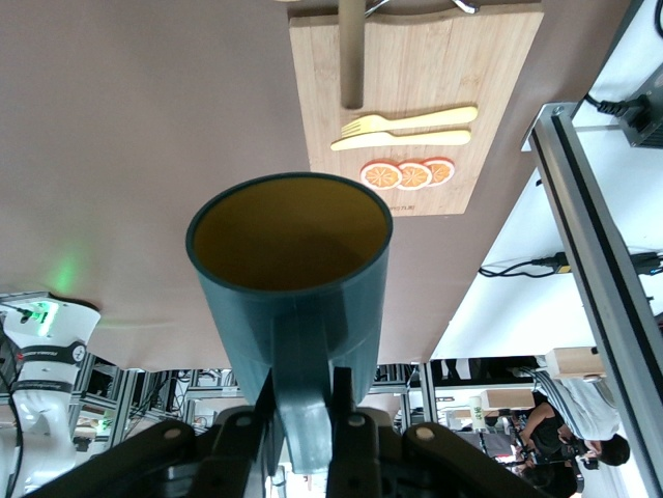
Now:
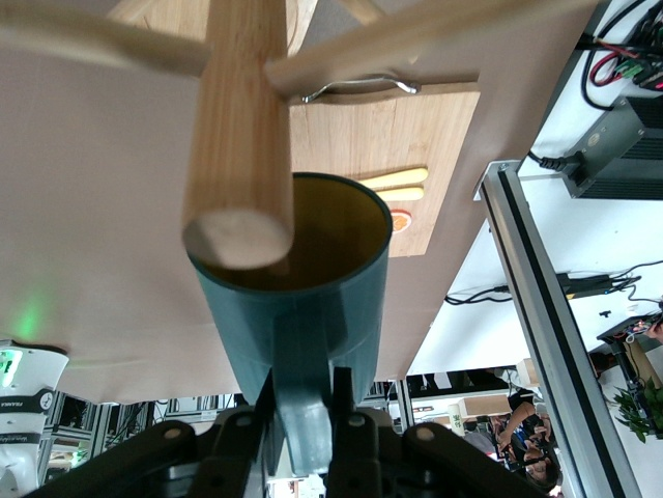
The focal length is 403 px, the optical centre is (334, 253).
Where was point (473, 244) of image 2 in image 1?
[515, 206]
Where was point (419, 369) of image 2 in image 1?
[443, 353]
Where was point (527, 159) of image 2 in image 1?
[585, 103]
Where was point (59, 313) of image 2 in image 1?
[94, 264]
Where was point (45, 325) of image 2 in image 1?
[79, 277]
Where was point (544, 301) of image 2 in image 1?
[601, 243]
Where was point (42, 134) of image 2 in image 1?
[90, 54]
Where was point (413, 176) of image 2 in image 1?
[462, 116]
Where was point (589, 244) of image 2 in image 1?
[640, 213]
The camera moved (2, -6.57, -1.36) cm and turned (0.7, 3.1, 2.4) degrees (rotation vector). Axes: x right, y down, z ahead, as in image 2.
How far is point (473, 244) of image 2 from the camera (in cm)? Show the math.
In image 1: (515, 206)
Lens distortion: small
With the camera's turn undone = (515, 206) rotated by (-0.7, -3.1, -2.4) degrees = (487, 205)
Disparity in y = 205 - 244 = -39 px
Pixels from centre = 205 - 253 = -48 px
Depth = (focal length * move down - pixels from centre * move ahead) / disparity = (403 * (-6.57) - (-48) * (-1.36)) / (-39) = (-2647.71 - 65.28) / (-39) = -2712.99 / (-39) = 69.6 cm
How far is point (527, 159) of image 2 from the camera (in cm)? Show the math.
In image 1: (585, 103)
Lens distortion: small
With the camera's turn undone = (585, 103) rotated by (-0.7, -3.1, -2.4) degrees = (549, 104)
Disparity in y = 104 - 159 = -55 px
Pixels from centre = 104 - 253 = -149 px
Depth = (focal length * move down - pixels from centre * move ahead) / disparity = (403 * (-6.57) - (-149) * (-1.36)) / (-55) = (-2647.71 - 202.64) / (-55) = -2850.35 / (-55) = 51.8 cm
